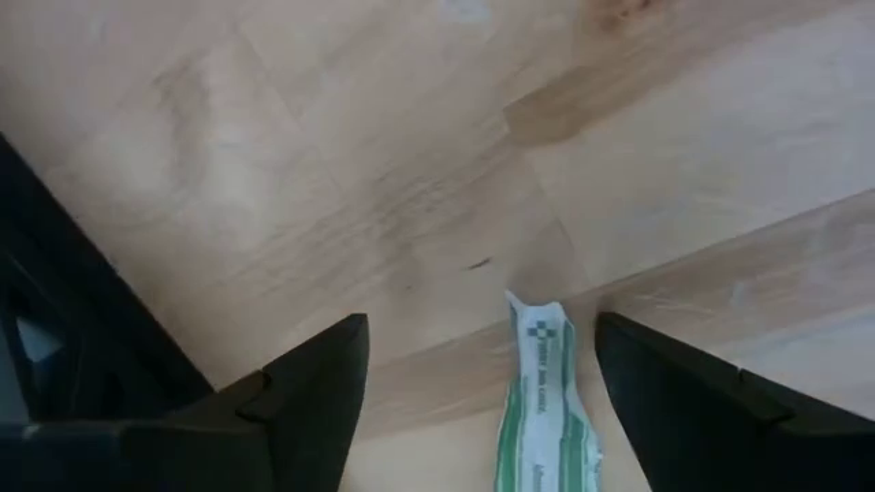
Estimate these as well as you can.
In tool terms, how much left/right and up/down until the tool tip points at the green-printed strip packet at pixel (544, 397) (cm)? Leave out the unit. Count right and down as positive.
(+1.6, +1.7)
